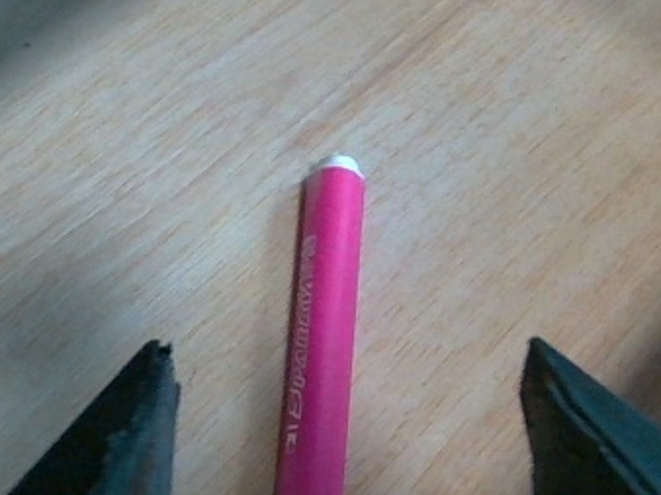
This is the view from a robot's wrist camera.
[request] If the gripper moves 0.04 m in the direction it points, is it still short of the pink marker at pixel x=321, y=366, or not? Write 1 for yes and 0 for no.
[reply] 1
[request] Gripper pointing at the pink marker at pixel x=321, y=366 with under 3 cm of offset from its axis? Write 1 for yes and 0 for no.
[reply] 0
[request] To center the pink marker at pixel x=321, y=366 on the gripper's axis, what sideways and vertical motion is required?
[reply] right by 0.006 m, down by 0.061 m
